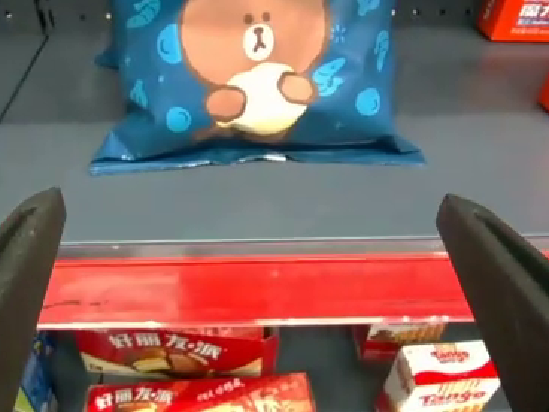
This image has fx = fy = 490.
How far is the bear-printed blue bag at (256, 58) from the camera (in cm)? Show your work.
Physical size ≈ 16.6 cm
Opposite edges: (115, 63), (392, 54)
Size in pixels = √((392 - 115)² + (63 - 54)²) = 277 px
Depth = focal length · physical size / size in pixels = 490 · 16.6 / 277 = 29.4 cm
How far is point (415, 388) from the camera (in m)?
0.517
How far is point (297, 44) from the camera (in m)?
0.274
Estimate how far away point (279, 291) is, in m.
0.269
